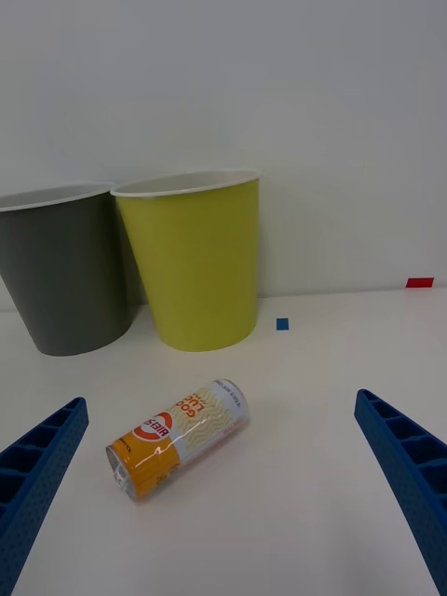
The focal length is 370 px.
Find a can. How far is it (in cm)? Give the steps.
Position in the image: (180, 435)
Edge pixels: (115, 479), (242, 395)
Size in pixels = √((242 - 115)² + (479 - 395)²) = 152 px
Actual size ≈ 13.8 cm
Depth = focal length · actual size / size in pixels = 370 · 13.8 / 152 = 33.6 cm
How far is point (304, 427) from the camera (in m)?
0.38
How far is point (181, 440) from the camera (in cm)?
32.3
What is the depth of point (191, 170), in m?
0.58
